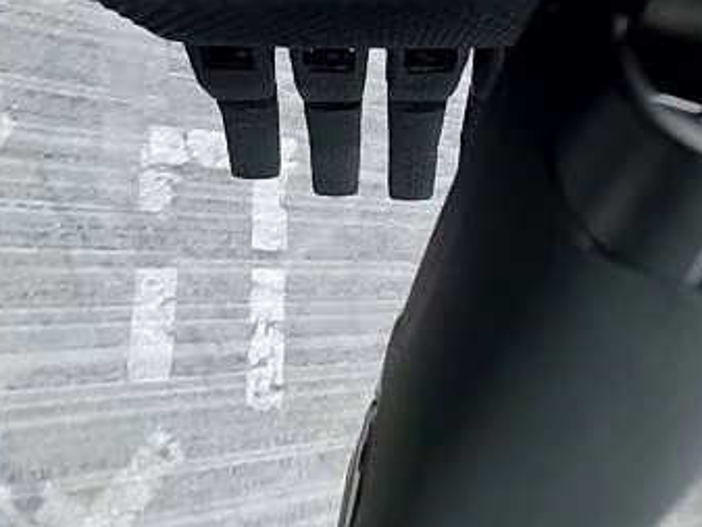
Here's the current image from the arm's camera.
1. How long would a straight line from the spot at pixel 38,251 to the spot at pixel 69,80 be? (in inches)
6.3 inches
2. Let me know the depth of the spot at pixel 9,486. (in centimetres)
54.6 centimetres
